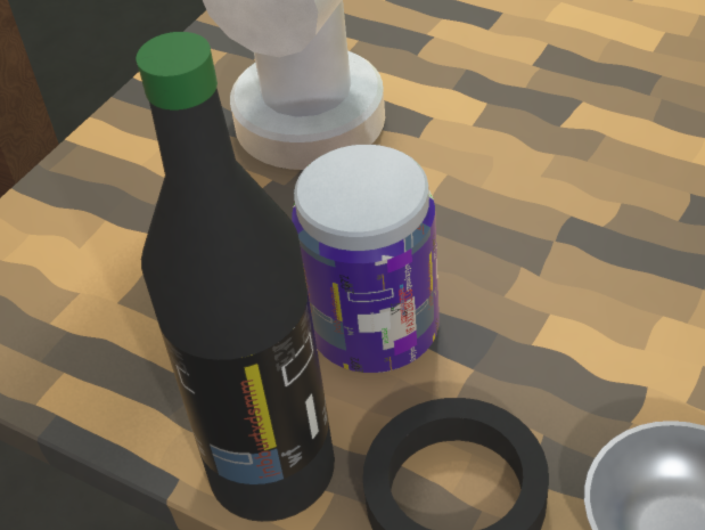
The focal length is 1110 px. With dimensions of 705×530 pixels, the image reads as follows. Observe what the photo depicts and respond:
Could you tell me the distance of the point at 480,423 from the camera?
2.128ft

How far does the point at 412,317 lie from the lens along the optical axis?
2.213 ft

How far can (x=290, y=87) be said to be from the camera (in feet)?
2.675

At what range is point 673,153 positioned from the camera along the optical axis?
0.827m

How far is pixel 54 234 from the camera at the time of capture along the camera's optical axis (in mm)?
819

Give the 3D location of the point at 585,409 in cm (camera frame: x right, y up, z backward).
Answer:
(14.3, -8.9, -67.5)

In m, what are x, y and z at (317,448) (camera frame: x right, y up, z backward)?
(-0.020, -0.102, -0.620)

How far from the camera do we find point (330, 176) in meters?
0.650

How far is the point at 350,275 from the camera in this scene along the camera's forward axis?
635 millimetres

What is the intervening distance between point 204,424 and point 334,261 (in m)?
0.119

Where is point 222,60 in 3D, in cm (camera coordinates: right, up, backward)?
(-11.1, 17.5, -95.0)

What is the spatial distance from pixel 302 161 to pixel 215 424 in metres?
0.306

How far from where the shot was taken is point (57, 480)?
148.9 cm

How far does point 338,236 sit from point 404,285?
0.186ft

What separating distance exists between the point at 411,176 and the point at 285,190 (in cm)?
20.6

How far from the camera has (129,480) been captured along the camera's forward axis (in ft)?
2.193
